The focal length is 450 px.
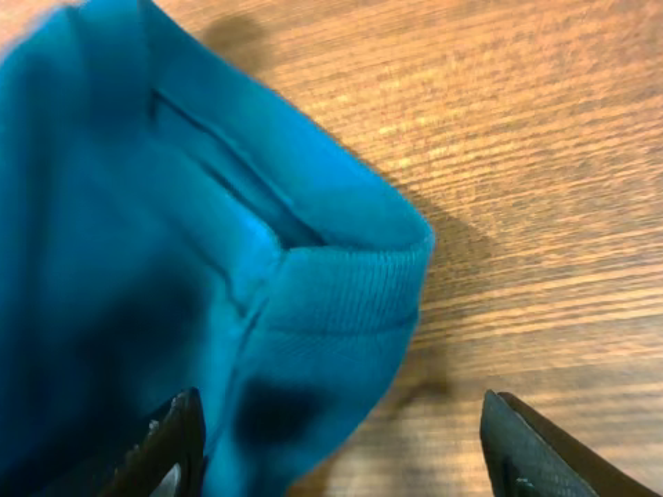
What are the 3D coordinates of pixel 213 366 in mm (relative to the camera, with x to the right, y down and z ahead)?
(-36, 36, 140)

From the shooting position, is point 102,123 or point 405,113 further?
point 102,123

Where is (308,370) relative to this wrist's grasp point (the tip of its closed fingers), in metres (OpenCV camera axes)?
(-0.011, -0.001, 0.030)

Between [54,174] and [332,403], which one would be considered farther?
[54,174]

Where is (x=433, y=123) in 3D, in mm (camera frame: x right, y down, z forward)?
(31, -38, 133)

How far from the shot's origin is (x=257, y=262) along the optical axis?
0.453 feet

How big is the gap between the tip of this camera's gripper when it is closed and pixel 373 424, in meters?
0.031

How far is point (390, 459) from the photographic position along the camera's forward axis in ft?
0.386

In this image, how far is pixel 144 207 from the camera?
158 mm

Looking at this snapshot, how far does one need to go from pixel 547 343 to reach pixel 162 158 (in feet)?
0.443

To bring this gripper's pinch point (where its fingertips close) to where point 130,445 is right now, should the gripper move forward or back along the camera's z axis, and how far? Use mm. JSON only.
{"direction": "back", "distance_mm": 26}

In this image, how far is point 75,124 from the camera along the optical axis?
15.9 centimetres

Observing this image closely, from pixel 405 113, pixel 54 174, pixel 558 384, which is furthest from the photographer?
pixel 54 174

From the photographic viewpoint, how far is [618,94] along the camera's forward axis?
117mm

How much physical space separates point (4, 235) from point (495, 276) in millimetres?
153

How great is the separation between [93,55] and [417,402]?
0.155 metres

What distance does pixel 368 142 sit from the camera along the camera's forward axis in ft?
0.457

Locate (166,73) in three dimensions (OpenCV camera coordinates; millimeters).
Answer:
(-58, -61, 159)

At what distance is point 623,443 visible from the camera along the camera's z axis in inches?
3.96

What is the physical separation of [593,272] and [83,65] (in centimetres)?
17.3

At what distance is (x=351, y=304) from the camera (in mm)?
121

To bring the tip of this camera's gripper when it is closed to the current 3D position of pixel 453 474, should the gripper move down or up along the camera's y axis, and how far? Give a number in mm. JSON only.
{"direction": "down", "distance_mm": 23}

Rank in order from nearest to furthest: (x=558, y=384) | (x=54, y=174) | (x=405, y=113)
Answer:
(x=558, y=384) < (x=405, y=113) < (x=54, y=174)

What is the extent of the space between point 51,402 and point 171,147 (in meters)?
0.092

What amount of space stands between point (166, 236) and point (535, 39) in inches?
5.18

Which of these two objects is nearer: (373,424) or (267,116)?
(373,424)

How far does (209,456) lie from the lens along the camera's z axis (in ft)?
0.429
